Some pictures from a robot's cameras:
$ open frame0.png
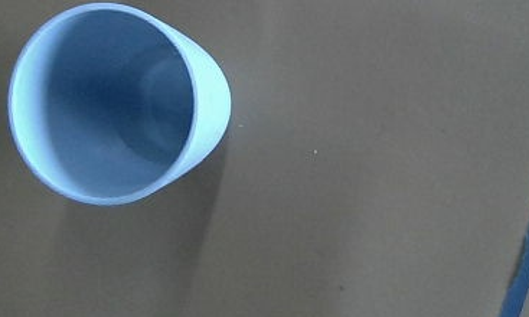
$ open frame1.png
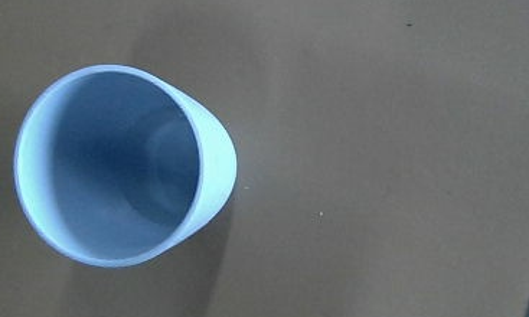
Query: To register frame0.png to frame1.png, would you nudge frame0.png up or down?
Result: down
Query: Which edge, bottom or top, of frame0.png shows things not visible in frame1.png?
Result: bottom
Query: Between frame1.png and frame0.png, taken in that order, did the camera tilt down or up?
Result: down
